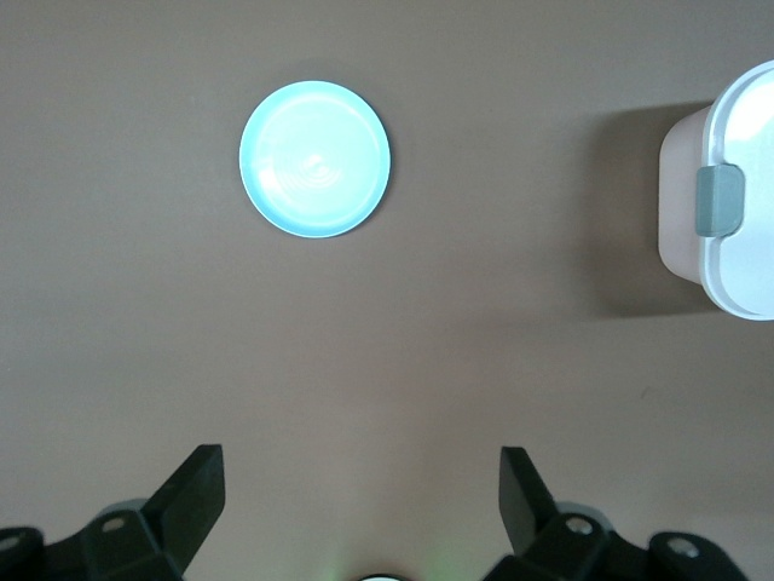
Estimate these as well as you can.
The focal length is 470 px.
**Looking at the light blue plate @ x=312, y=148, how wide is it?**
18.5 cm

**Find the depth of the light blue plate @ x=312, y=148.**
58.1 cm

